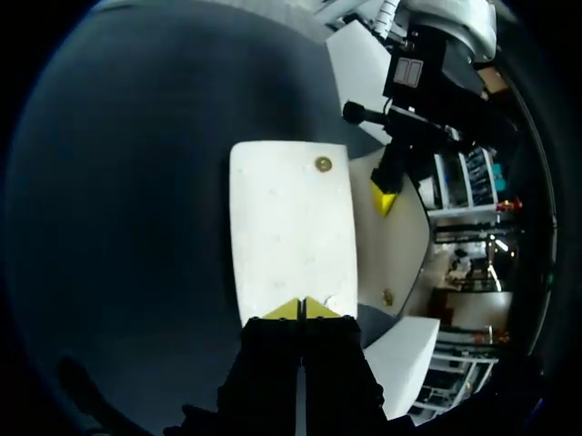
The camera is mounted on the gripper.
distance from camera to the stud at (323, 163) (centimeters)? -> 21.2 cm
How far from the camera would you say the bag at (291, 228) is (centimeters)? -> 19.5 cm
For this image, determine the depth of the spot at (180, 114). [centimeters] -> 18.0 cm
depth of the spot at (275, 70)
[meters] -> 0.281 m
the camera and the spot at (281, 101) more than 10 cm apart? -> Yes
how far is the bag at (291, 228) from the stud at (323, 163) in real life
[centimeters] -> 8.3 cm
